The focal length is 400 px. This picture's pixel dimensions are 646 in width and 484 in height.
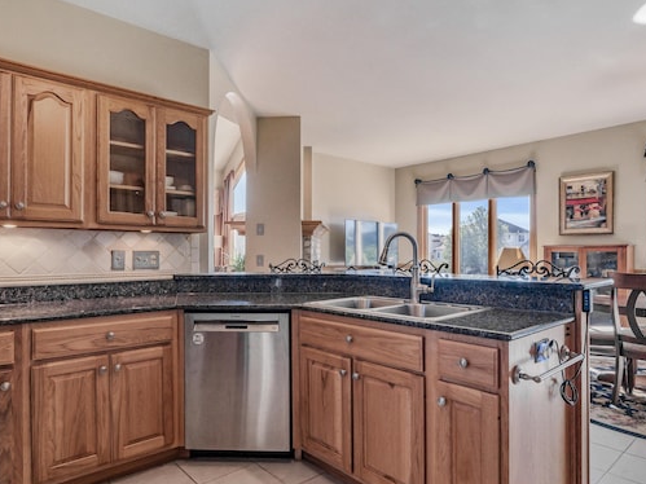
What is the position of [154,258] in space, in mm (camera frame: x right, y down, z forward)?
(-1160, 114, 2746)

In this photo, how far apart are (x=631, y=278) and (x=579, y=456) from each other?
1714 millimetres

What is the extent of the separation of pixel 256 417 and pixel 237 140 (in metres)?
6.26

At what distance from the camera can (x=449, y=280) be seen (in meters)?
2.22

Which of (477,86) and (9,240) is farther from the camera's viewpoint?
(477,86)

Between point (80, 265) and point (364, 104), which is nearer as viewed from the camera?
point (80, 265)

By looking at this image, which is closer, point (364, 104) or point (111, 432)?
point (111, 432)

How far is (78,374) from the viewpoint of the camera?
191 cm

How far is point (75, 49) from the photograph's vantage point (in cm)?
251

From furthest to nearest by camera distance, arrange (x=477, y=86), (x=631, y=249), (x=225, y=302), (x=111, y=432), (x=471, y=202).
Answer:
(x=471, y=202)
(x=631, y=249)
(x=477, y=86)
(x=225, y=302)
(x=111, y=432)

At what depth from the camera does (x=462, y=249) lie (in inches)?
257

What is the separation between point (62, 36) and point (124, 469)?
2.54 metres

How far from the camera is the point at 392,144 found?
5.74 metres

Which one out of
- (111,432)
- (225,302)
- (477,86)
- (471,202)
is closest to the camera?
(111,432)

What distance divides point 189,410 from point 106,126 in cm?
171

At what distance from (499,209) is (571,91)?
2456 mm

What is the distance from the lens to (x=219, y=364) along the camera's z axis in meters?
2.21

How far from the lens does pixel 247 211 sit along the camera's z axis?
437cm

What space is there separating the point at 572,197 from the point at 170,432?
5.38 m

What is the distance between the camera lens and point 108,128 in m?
2.34

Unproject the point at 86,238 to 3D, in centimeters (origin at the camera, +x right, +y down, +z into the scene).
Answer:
(-148, -2, 250)

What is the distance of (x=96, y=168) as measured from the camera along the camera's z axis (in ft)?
7.54

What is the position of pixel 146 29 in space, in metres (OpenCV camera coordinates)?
(-1.21, -1.46, 2.78)
